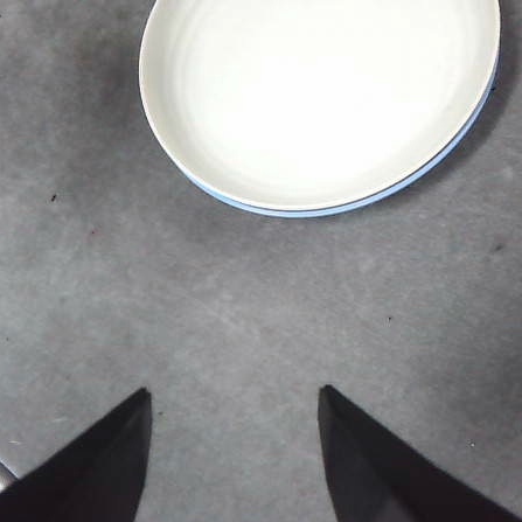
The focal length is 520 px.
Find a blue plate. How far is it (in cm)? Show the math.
Position in the image: (322, 210)
Endpoints: (144, 109), (481, 109)
Size in the image = 481 - 144 = 337 px
Physical size ~ 18.6 cm
Distance from the camera = focal length * physical size / size in the image = 520 * 18.6 / 337 = 28.7 cm
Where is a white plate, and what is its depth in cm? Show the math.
Position in the image: (317, 95)
Endpoints: (144, 109), (481, 109)
Size in the image = 481 - 144 = 337 px
Physical size ~ 18.6 cm
Distance from the camera = focal length * physical size / size in the image = 520 * 18.6 / 337 = 28.7 cm
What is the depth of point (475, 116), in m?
0.272
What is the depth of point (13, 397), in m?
0.329
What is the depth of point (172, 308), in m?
0.315
